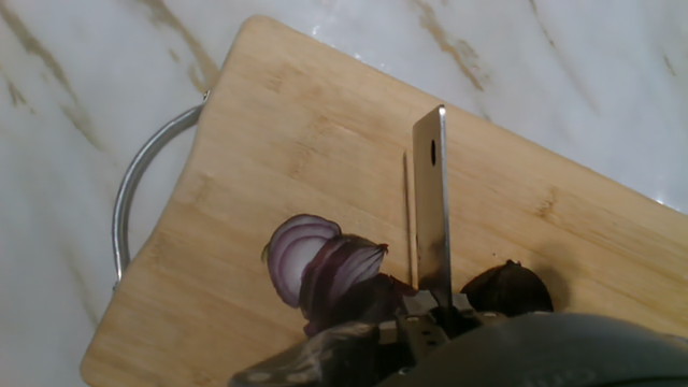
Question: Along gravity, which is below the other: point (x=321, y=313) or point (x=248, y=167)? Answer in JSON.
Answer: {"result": "point (x=248, y=167)"}

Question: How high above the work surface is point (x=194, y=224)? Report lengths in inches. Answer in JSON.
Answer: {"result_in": 0.7}

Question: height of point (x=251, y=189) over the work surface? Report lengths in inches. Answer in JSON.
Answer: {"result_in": 0.7}

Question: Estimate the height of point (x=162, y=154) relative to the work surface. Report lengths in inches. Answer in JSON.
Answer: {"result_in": 0.0}

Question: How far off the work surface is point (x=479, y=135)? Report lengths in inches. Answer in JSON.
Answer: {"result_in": 0.7}

